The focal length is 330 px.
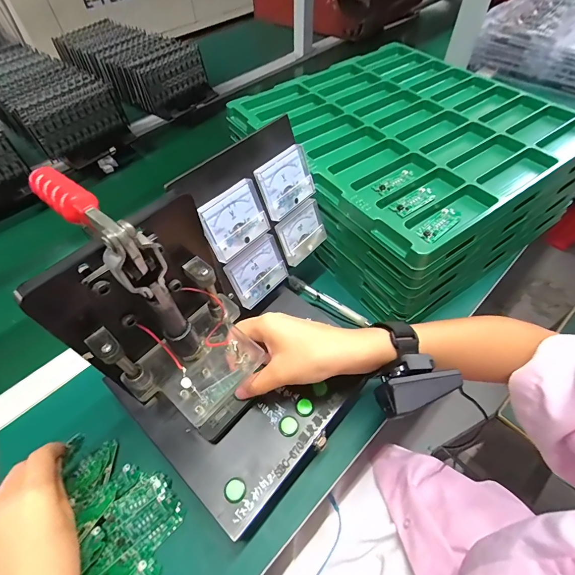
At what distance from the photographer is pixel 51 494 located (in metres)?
0.24

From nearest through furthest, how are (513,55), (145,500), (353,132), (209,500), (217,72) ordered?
(209,500) < (145,500) < (353,132) < (513,55) < (217,72)

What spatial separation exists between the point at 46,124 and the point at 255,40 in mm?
768

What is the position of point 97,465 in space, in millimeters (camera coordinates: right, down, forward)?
(-194, 182, 341)

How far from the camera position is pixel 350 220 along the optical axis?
38.6 centimetres

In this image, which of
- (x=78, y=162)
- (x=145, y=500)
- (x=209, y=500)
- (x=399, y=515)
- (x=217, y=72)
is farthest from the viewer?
(x=217, y=72)

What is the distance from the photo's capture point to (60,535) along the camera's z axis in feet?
0.78

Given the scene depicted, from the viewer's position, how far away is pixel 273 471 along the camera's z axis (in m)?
0.30

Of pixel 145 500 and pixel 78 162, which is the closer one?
pixel 145 500

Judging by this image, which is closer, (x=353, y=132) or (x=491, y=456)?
(x=353, y=132)

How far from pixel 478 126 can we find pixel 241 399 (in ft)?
1.55

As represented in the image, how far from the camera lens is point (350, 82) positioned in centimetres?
61.9

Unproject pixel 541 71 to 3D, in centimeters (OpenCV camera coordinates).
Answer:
(61.1, -51.9, 80.1)

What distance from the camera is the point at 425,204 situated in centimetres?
38.0

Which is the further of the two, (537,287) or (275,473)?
(537,287)

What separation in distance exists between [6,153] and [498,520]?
2.979 ft

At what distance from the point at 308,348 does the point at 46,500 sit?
22.3 cm

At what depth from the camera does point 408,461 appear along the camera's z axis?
485mm

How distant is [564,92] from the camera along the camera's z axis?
780 millimetres

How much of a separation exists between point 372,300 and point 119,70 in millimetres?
742

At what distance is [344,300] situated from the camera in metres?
0.49

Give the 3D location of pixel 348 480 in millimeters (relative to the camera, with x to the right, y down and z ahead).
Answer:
(90, 285, 492)

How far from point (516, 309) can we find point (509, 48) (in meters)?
0.89
